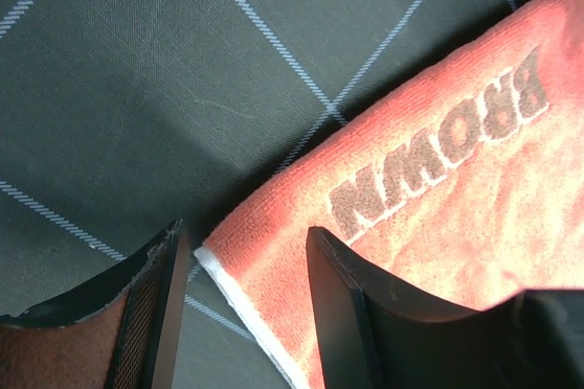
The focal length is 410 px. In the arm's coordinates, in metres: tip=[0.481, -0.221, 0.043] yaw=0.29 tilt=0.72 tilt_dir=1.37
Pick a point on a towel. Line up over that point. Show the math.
Towel: at (454, 184)
Where the gripper would land: (230, 216)
Error right in the picture ≈ 0.122 m
Error up in the picture ≈ 0.000 m
Picture right, in the arm's axes = (cos(yaw), sin(yaw)) = (cos(0.29), sin(0.29)) = (0.958, 0.286)
Picture up, in the arm's axes = (-sin(yaw), cos(yaw)) = (-0.286, 0.958)
Move = error right * picture right + error up * picture up = 0.122 * (0.958, 0.286) + 0.000 * (-0.286, 0.958) = (0.117, 0.035) m
Target = tip + move = (0.481, -0.221) + (0.117, 0.035) = (0.598, -0.186) m
Distance to move = sqrt(0.117^2 + 0.035^2) = 0.122 m
Lined up to begin with (within 0.02 m)? 0.122 >= 0.02, so no
